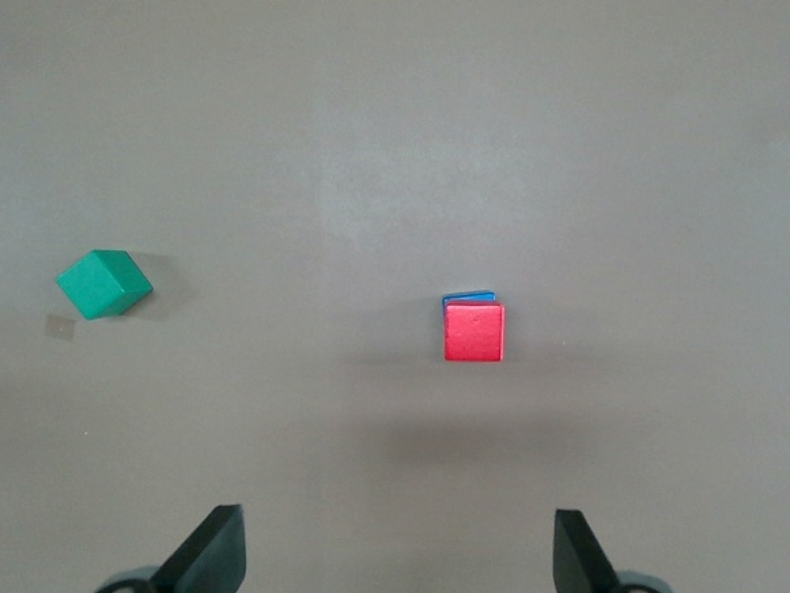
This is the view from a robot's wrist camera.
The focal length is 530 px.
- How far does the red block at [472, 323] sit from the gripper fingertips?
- about 291 mm
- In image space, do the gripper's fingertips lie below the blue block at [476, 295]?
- yes
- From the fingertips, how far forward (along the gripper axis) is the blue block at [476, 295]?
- about 338 mm
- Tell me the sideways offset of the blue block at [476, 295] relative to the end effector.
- right by 49 mm
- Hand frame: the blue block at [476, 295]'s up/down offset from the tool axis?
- up by 52 mm
